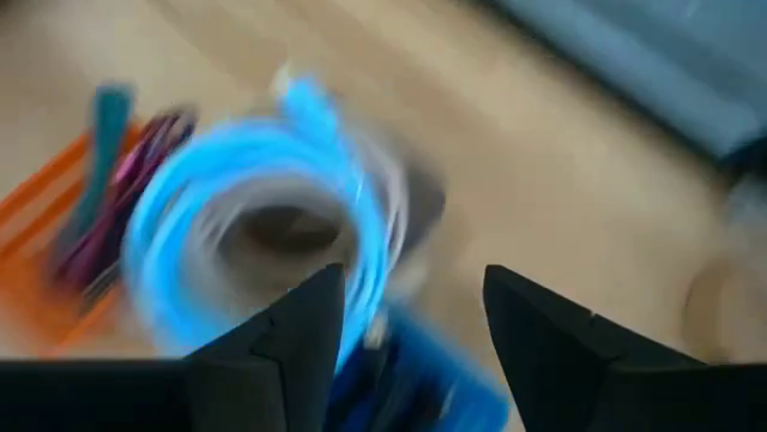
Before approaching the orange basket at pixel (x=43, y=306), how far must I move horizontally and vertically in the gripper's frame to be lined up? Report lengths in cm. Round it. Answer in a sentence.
The gripper should go 26 centimetres to the left and 11 centimetres down.
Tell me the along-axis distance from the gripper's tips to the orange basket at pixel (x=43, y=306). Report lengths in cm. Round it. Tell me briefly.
Something like 14 centimetres.
